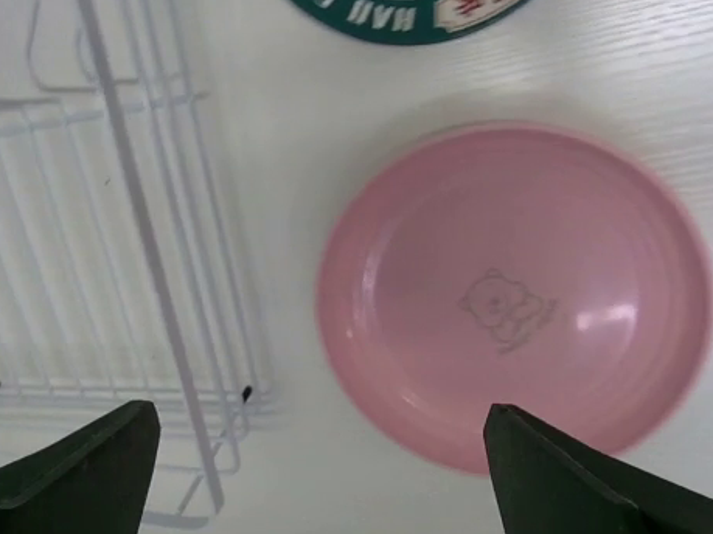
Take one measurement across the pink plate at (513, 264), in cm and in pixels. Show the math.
Real span: about 20.0 cm
Edge pixels: (321, 326), (707, 263)
Apparent span = sqrt((707 - 321)^2 + (326 - 263)^2) = 391 px
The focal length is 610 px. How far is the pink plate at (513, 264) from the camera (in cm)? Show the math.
Distance = focal length * real span / apparent span = 610 * 20.0 / 391 = 31.2 cm
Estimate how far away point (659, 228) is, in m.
0.29
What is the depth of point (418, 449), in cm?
37.5
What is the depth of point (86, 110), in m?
0.37
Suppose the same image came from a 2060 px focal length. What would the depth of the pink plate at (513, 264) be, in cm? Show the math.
Distance = focal length * real span / apparent span = 2060 * 20.0 / 391 = 105.4 cm
